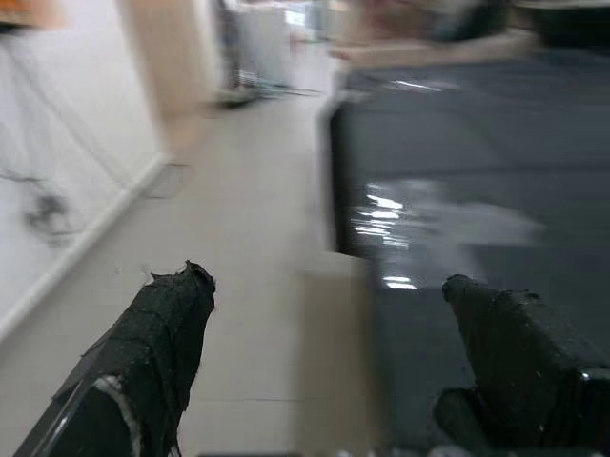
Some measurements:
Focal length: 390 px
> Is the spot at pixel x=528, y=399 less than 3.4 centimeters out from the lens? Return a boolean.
False
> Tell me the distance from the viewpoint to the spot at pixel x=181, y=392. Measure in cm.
Approximately 8.0 centimeters.
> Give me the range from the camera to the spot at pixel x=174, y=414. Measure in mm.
Approximately 77 millimeters.
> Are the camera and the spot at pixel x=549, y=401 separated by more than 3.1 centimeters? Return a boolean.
True
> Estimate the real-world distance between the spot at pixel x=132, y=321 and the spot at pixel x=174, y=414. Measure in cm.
Approximately 2.1 centimeters.
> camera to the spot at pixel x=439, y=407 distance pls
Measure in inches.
Approximately 3.5 inches.
